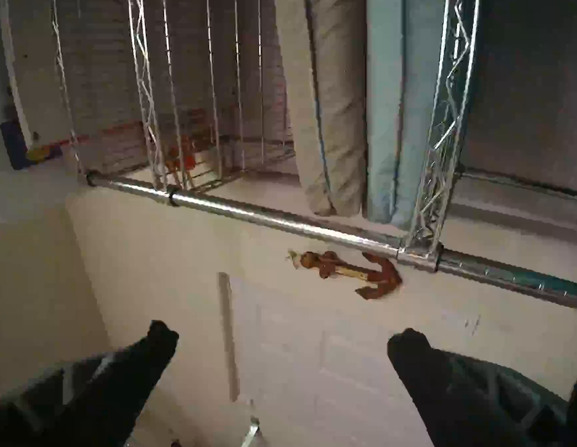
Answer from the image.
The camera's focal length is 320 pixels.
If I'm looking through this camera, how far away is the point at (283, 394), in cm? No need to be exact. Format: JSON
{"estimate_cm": 141}
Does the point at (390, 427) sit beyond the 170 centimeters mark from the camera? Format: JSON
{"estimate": false}
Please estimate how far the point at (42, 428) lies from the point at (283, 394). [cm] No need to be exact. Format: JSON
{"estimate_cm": 155}
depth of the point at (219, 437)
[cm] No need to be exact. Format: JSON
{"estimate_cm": 185}
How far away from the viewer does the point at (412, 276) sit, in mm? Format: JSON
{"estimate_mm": 884}
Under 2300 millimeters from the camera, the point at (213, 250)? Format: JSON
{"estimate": true}
